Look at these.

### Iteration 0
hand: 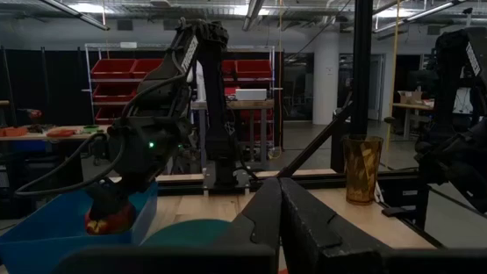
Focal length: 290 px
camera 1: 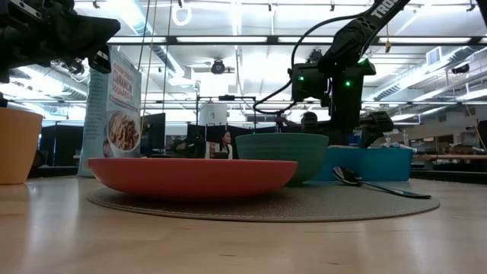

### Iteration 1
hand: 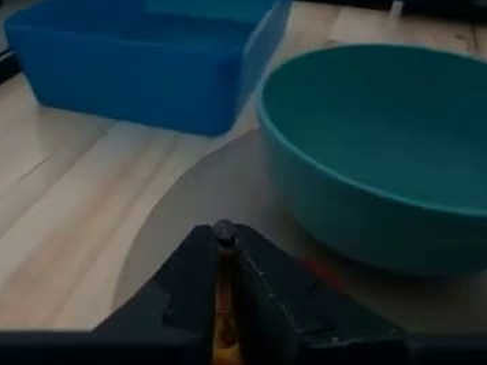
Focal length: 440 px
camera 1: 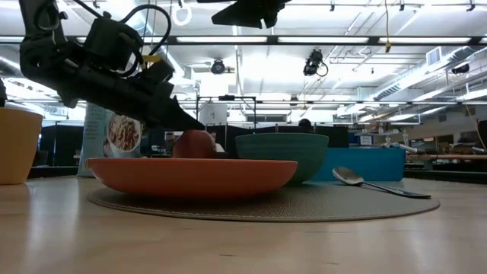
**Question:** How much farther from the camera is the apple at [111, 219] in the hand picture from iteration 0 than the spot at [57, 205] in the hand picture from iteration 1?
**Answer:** 0.6 ft

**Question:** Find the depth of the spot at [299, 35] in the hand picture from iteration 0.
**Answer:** 16.3 ft

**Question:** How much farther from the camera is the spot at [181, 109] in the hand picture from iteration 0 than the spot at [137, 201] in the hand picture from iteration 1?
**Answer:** 0.7 ft

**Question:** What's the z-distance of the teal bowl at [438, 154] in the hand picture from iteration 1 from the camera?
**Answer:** 0.9 ft

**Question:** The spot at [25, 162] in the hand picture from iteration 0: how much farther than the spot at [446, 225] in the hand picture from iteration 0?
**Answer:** 1.4 ft

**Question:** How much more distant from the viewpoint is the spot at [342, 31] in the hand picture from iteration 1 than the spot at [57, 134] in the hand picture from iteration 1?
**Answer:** 0.6 ft

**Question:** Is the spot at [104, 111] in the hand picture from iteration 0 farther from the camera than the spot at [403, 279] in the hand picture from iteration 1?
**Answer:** yes

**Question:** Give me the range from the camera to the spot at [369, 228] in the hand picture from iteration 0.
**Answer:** 1.8 ft

